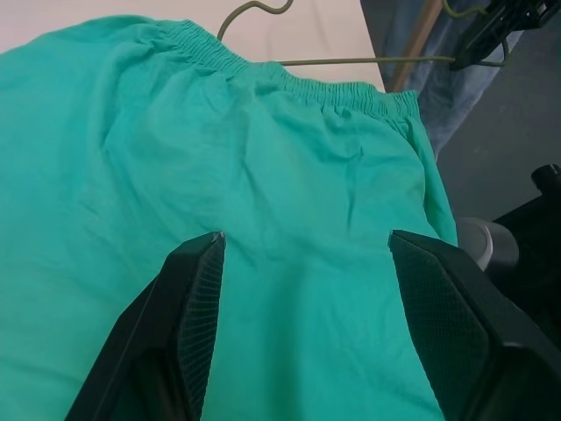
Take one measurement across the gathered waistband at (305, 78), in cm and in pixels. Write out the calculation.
Physical span ≈ 21.3 cm
Edges: (167, 35), (418, 114)
Span in pixels = √((418 − 167)² + (114 − 35)²) = 263 px
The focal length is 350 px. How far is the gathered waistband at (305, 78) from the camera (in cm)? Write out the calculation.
Depth = focal length × physical span / span in pixels = 350 × 21.3 / 263 = 28.3 cm
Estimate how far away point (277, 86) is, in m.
0.27
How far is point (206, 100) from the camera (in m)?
0.25
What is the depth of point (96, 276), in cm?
16.9
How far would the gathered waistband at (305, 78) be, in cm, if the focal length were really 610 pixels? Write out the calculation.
Depth = focal length × physical span / span in pixels = 610 × 21.3 / 263 = 49.4 cm
